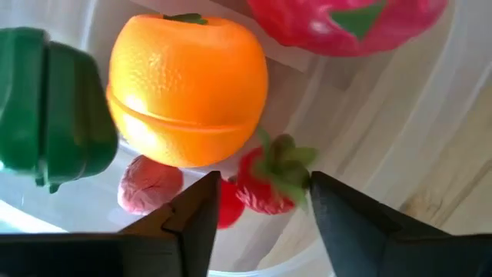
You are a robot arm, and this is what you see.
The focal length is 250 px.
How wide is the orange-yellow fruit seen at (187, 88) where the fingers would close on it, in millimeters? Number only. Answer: 50
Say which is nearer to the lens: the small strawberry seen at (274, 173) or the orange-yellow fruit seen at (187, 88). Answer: orange-yellow fruit
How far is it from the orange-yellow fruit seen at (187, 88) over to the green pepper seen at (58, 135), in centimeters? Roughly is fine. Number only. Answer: 4
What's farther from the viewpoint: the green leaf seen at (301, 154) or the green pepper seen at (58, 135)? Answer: green leaf
